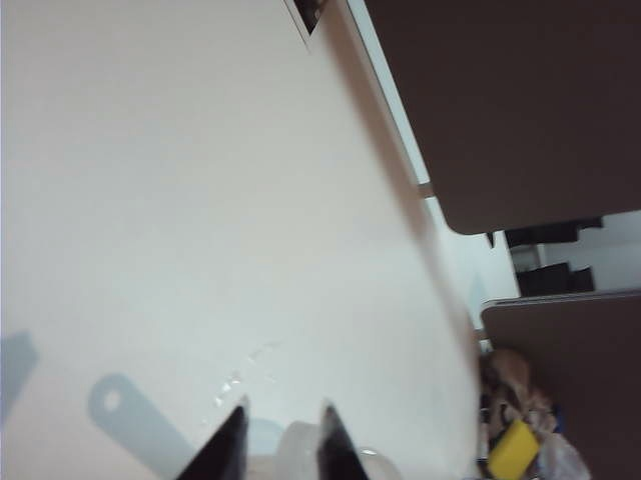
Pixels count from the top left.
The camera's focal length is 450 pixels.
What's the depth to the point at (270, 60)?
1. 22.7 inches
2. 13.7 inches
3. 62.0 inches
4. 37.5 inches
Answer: 2
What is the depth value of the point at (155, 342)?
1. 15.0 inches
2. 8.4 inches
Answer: 2
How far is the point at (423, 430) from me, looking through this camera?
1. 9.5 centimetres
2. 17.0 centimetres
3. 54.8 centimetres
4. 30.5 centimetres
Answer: 3
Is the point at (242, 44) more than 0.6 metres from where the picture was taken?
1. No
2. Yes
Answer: 1
